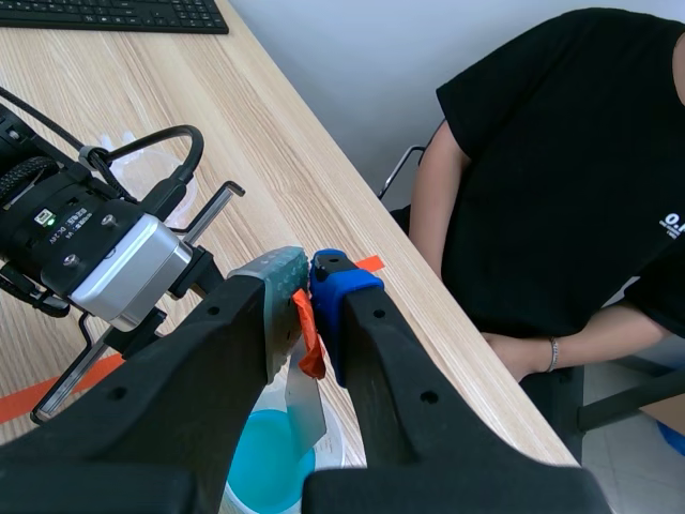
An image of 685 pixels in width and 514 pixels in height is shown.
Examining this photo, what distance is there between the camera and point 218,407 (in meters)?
0.084

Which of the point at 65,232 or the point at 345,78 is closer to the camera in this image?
the point at 65,232

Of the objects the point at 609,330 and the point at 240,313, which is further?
the point at 609,330

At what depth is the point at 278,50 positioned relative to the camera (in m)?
0.858

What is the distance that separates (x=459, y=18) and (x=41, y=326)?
0.803 m

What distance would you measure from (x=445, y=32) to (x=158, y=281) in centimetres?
80.2

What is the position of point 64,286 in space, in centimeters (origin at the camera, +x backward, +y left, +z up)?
(-16.2, 11.1, -1.2)

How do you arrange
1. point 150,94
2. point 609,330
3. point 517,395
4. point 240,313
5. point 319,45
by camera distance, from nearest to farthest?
point 240,313
point 517,395
point 150,94
point 609,330
point 319,45

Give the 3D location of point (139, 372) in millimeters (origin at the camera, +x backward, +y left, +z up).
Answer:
(-68, 34, -19)

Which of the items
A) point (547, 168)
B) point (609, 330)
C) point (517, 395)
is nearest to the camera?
point (517, 395)

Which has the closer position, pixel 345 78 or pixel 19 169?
pixel 19 169

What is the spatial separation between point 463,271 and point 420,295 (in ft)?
0.680

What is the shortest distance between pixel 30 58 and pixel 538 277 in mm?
783

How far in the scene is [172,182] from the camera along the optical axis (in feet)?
0.605

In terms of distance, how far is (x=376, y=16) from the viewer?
0.787m

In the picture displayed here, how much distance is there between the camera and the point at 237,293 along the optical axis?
0.095 meters

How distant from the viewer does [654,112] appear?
1.743ft

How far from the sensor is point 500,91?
64.6 centimetres

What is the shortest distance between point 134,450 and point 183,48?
2.378 ft

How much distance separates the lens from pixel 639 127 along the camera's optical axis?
543mm

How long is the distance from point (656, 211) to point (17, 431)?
2.436 feet

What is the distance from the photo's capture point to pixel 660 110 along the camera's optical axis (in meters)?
0.527

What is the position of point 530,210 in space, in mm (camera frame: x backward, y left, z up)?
(-644, -280, 69)
